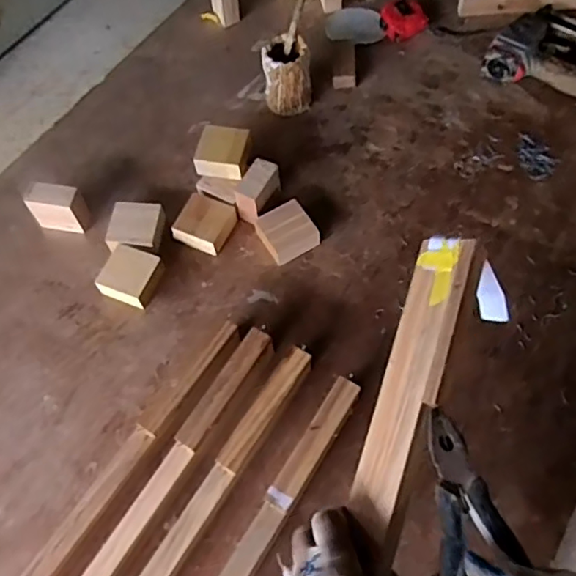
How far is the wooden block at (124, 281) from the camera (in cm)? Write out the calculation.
Edge pixels: (97, 275), (152, 298)
Actual size ≈ 7.4 cm
Size in pixels = √((152 − 97)² + (298 − 275)²) = 60 px
Focal length ≈ 580 px
Depth = focal length × actual size ÷ size in pixels = 580 × 7.4 ÷ 60 = 71.5 cm
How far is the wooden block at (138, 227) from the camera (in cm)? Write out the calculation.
Edge pixels: (107, 227), (164, 226)
Actual size ≈ 7.3 cm
Size in pixels = √((164 − 107)² + (227 − 226)²) = 57 px
Depth = focal length × actual size ÷ size in pixels = 580 × 7.3 ÷ 57 = 74.3 cm
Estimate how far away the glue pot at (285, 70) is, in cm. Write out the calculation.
Edge pixels: (283, 33), (289, 116)
Actual size ≈ 11.6 cm
Size in pixels = √((289 − 283)² + (116 − 33)²) = 83 px
Depth = focal length × actual size ÷ size in pixels = 580 × 11.6 ÷ 83 = 81.1 cm
